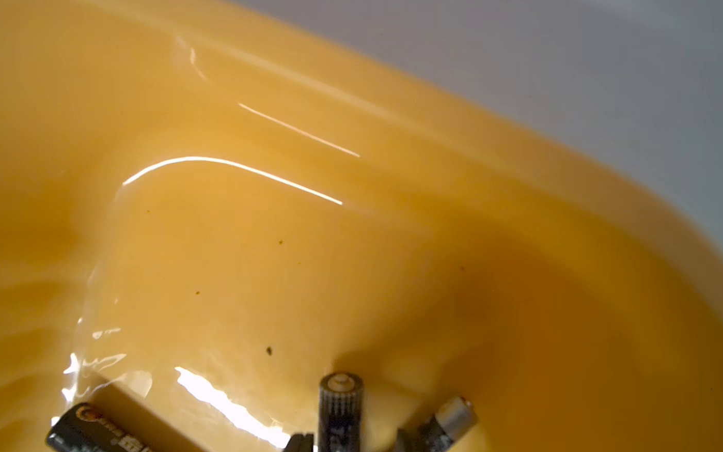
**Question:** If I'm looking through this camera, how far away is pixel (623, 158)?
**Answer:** About 4.2 inches.

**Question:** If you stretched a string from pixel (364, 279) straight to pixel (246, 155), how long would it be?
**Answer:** About 1.9 inches.

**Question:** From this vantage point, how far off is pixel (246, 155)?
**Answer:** About 3.9 inches.

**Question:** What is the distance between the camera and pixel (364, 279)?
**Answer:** About 4.2 inches.

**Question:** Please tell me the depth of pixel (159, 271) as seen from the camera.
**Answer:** About 4.1 inches.

